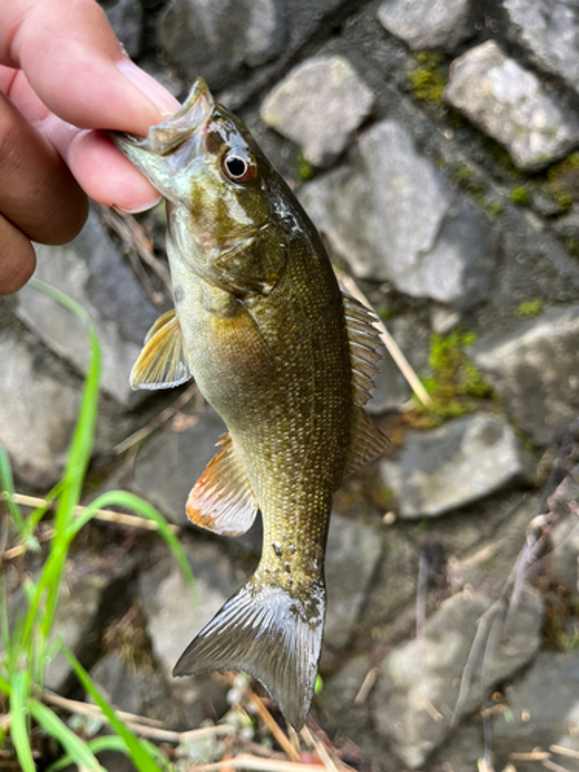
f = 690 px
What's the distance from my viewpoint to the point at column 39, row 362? approximately 29.0 cm
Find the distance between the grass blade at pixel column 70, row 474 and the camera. approximately 22.1 cm
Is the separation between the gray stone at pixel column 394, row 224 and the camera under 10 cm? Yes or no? no
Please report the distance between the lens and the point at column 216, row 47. approximately 25.6 cm
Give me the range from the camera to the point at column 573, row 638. approximately 25.5 cm
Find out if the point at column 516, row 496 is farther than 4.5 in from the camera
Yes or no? yes
